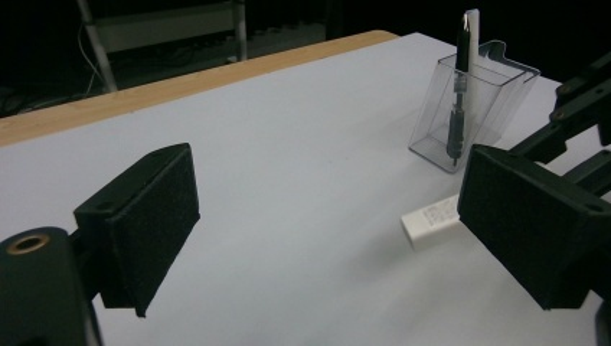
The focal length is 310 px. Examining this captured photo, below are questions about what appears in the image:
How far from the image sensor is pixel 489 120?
297mm

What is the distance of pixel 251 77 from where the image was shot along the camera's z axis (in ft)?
1.651

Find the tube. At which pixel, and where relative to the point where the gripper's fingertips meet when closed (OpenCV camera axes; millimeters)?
[431, 219], offset (70, 28, 86)

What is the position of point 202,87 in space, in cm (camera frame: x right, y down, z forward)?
(-15.5, -12.9, 46.8)

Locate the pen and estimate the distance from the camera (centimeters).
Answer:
(458, 92), 28.5 centimeters

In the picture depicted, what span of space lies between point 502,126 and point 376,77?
0.211 m

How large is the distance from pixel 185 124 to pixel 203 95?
71 millimetres

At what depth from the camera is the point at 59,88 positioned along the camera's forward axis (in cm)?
158.4

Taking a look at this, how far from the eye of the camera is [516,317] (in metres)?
0.218

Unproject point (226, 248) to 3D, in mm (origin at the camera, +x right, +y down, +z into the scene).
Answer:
(-62, 59, 245)

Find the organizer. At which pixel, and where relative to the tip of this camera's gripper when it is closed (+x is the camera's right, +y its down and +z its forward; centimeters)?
(497, 87), offset (15.3, -7.5, 15.1)

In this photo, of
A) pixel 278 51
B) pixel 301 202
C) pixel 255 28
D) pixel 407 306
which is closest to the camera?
pixel 407 306

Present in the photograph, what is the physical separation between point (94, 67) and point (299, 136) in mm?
1640

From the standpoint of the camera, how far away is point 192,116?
1.254ft

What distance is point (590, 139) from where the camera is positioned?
39.9 centimetres

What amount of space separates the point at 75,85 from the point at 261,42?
1263 mm

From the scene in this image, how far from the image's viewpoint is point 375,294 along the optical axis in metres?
0.224

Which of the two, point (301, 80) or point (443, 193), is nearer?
point (443, 193)

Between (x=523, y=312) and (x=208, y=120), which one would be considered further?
(x=208, y=120)

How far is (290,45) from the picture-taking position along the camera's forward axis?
7.685 feet
